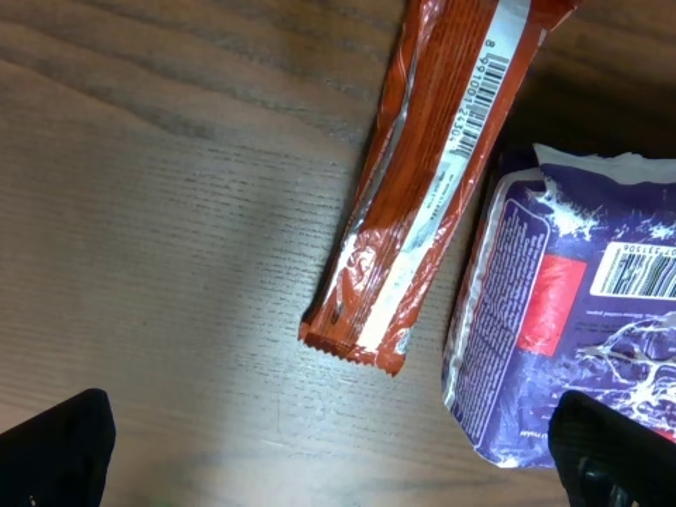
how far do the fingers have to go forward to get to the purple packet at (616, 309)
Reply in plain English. 5.2 centimeters ahead.
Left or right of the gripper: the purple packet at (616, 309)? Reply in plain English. right
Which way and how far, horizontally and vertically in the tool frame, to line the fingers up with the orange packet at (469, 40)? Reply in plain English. In the tool frame, pointing the fingers straight at the orange packet at (469, 40) calls for a shift of 4.1 centimeters right and 7.0 centimeters up.
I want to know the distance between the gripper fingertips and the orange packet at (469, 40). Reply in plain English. The fingertips are 11.1 centimeters from the orange packet at (469, 40).
